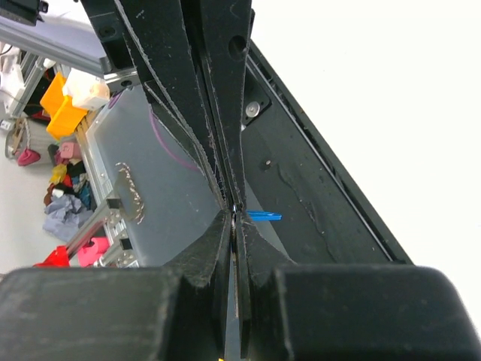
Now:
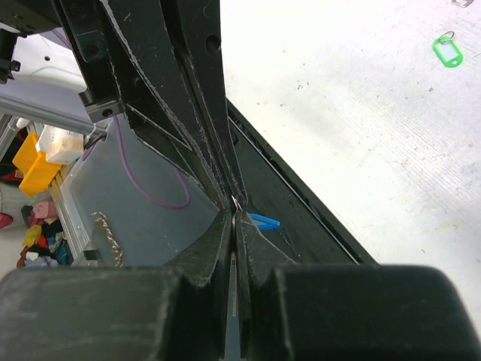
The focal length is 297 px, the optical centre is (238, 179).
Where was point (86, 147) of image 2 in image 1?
[112, 95]
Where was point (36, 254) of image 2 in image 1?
[61, 192]
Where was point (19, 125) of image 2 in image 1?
[46, 65]
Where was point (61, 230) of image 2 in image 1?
[84, 172]
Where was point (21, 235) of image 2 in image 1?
[48, 171]
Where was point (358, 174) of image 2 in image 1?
[399, 156]
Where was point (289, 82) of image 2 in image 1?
[336, 44]
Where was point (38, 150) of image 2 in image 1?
[65, 94]
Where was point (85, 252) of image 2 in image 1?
[108, 200]
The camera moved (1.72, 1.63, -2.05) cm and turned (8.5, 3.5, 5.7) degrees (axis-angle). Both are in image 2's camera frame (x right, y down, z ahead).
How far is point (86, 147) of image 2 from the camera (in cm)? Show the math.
Same point in image 1: (112, 95)
Lens distortion: small
Without the rotation = (112, 95) rotated by (-8.5, -3.5, -5.7) degrees = (88, 153)
Parallax in y = 153 - 147 = 6 px, too small to triangulate
Depth ≈ 86.3 cm
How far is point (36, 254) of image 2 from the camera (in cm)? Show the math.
Same point in image 1: (61, 192)
Lens distortion: small
Without the rotation = (61, 192) rotated by (-8.5, -3.5, -5.7) degrees = (36, 258)
Parallax in y = 258 - 254 = 4 px, too small to triangulate
Depth ≈ 224.8 cm
